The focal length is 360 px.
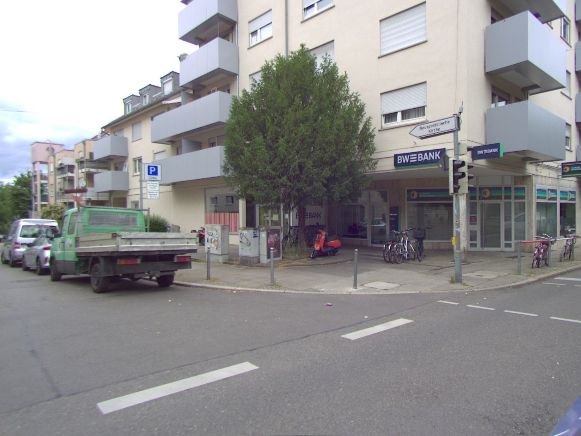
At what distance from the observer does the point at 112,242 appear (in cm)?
809

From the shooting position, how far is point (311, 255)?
1357 centimetres

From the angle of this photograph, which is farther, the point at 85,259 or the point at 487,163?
the point at 487,163

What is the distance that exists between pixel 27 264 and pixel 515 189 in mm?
20707

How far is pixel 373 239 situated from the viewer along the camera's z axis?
18198 mm

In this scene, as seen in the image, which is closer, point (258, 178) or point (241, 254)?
point (258, 178)

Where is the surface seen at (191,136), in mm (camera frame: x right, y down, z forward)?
(-6684, -5298, 24673)

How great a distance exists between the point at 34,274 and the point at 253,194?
852cm

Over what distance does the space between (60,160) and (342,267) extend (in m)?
44.6

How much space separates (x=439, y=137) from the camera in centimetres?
1274

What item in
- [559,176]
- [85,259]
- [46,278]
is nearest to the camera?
[85,259]

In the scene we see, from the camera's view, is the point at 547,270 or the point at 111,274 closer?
the point at 111,274

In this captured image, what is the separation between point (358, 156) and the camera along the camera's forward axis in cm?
1311

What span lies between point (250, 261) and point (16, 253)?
36.8ft

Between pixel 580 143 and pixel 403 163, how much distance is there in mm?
14248

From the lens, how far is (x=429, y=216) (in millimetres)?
16892

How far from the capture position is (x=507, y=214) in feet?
51.8

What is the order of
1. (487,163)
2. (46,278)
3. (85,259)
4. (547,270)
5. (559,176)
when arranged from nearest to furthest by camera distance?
(85,259) < (547,270) < (46,278) < (487,163) < (559,176)

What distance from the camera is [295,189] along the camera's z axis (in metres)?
12.2

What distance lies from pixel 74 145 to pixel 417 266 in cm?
4072

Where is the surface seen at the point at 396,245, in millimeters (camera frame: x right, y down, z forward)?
(3640, 884, 12211)

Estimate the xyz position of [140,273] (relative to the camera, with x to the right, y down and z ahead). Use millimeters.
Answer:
(-3878, 1372, 9533)

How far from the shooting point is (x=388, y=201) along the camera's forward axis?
17.6m
